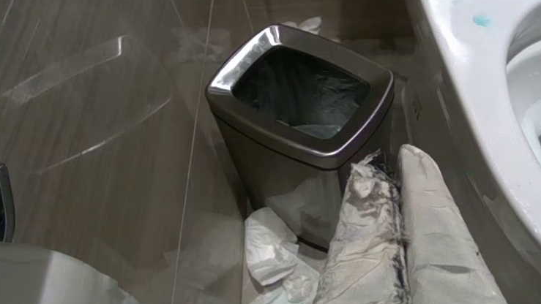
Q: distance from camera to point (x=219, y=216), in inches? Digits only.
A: 28.3
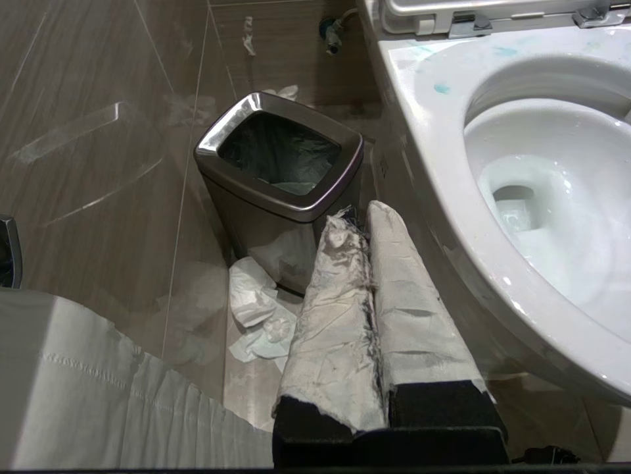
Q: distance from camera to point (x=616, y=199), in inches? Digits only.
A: 21.6
